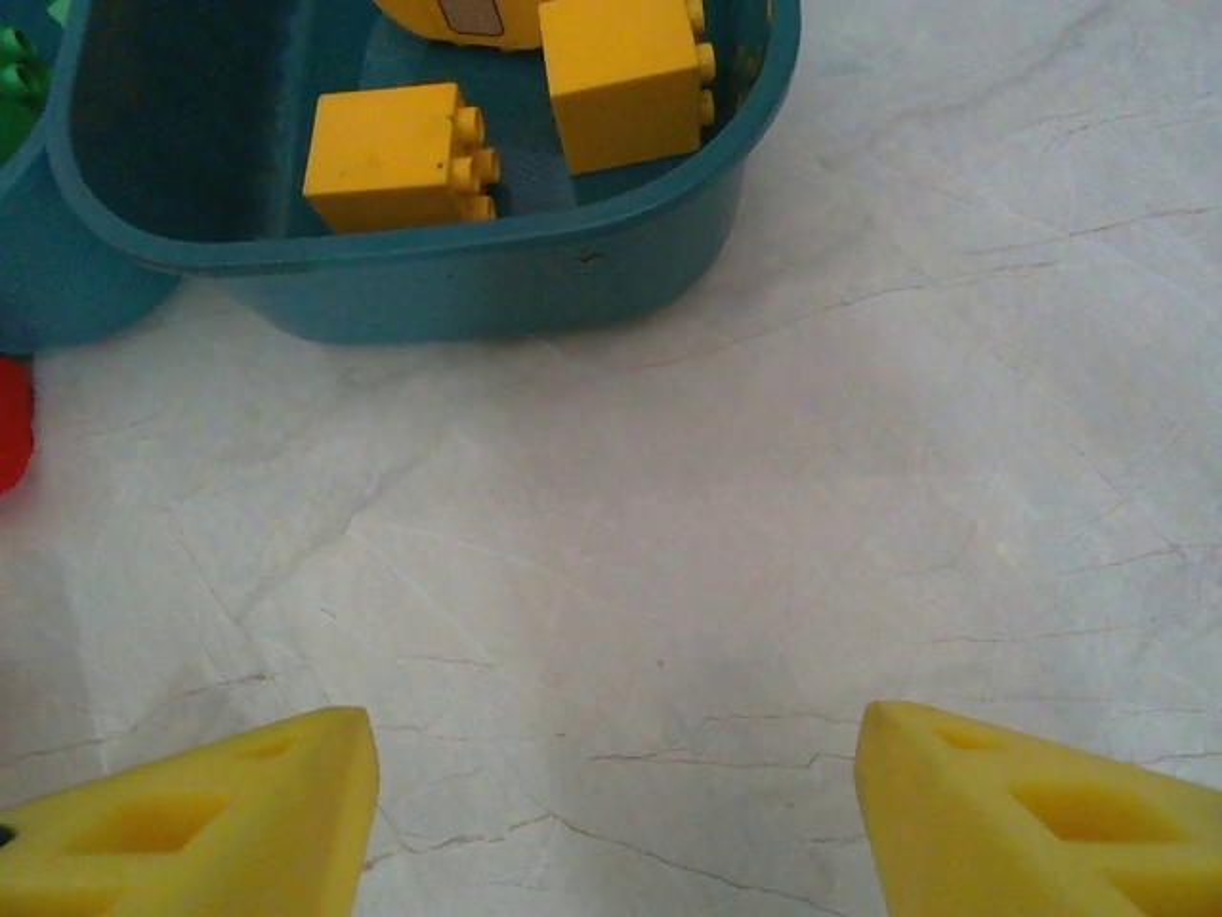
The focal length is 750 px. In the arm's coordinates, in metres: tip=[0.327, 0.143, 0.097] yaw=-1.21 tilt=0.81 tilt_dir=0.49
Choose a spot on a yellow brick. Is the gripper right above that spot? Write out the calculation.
Yellow brick: pixel (401, 161)
Spot straight below the gripper: (665, 737)
Offset right in the image ≈ -0.059 m
Offset up in the image ≈ 0.136 m
Image right, in the arm's axes = (cos(yaw), sin(yaw)) = (cos(-1.21), sin(-1.21)) = (0.353, -0.936)
Image up, in the arm's axes = (-sin(yaw), cos(yaw)) = (0.936, 0.353)
Move = offset right * image right + offset up * image up = -0.059 * (0.353, -0.936) + 0.136 * (0.936, 0.353) = (0.106, 0.103) m
Goal = tip + move = (0.327, 0.143) + (0.106, 0.103) = (0.433, 0.246) m
Distance to move = sqrt(0.106^2 + 0.103^2) = 0.148 m
Lined up (within 0.02 m)? 0.148 >= 0.02, so no
